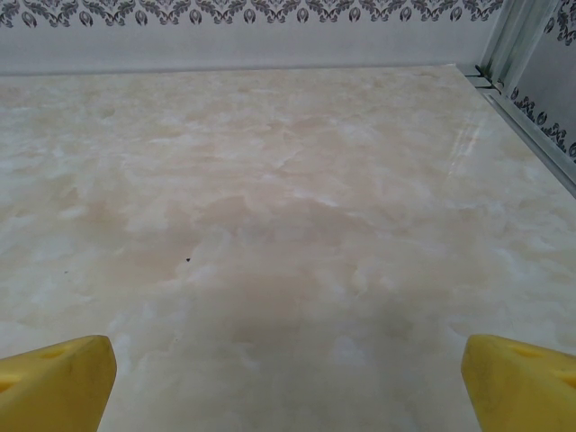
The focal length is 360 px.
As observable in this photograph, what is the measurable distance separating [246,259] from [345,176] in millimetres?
105

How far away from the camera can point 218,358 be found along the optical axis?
17.5 cm

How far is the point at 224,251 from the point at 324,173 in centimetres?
10.2

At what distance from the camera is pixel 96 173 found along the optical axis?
0.271 m

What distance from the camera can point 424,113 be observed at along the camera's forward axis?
0.336 metres

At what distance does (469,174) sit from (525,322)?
0.414 feet

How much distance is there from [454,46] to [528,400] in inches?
18.53

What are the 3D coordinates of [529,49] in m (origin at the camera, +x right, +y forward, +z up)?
(0.281, 0.408, 0.199)

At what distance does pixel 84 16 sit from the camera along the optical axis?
15.06 inches

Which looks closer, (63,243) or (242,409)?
(242,409)

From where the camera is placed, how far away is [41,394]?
0.068 metres

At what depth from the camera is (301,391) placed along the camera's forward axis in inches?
6.48

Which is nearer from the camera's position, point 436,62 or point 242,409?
point 242,409

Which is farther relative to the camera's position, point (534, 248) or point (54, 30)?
point (54, 30)

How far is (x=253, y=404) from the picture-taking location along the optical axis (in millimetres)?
161

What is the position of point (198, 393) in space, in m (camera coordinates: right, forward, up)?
(-0.042, 0.163, -0.081)

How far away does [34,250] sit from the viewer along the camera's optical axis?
0.219 m

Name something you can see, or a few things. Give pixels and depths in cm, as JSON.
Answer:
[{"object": "metal frame post", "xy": [504, 36], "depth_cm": 41.7}]
